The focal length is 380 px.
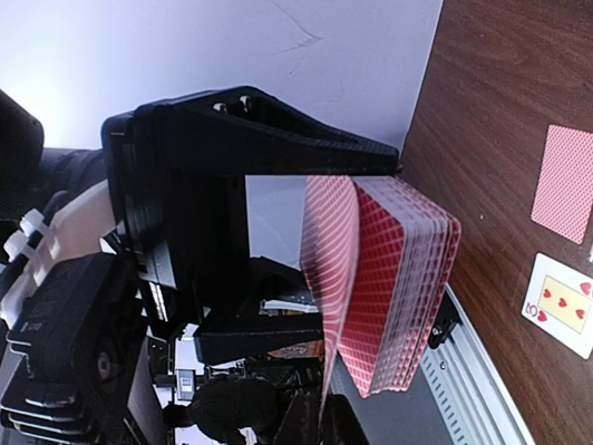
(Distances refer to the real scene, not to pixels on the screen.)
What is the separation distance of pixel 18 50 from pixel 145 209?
1.714 ft

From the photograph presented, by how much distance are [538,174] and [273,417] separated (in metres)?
2.70

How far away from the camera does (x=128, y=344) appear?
0.328ft

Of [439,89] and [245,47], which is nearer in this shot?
[439,89]

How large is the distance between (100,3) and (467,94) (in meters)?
0.48

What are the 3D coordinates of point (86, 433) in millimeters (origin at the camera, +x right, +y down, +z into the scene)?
(-47, 47, 67)

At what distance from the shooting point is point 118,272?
0.10 m

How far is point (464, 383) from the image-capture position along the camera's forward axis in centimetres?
38.6

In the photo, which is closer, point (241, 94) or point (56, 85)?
point (241, 94)

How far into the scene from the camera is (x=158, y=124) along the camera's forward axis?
11.5cm

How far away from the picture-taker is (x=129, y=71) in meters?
0.47

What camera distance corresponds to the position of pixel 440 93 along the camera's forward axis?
1.432ft

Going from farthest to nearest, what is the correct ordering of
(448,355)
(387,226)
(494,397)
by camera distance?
(448,355) > (494,397) > (387,226)

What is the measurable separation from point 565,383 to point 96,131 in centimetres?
66.7

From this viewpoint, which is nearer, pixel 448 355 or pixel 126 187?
pixel 126 187

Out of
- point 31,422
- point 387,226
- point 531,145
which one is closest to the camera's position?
point 31,422

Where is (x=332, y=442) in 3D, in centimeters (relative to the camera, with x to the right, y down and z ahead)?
(0.7, 4.8, 7.3)

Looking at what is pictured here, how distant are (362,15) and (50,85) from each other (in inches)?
18.47

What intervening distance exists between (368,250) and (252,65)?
0.46 metres

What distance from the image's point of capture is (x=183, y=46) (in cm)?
46.5

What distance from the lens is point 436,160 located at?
1.503 feet

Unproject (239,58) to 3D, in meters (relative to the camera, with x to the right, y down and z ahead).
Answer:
(-0.081, -0.226, 0.488)

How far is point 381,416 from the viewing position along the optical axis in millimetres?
594
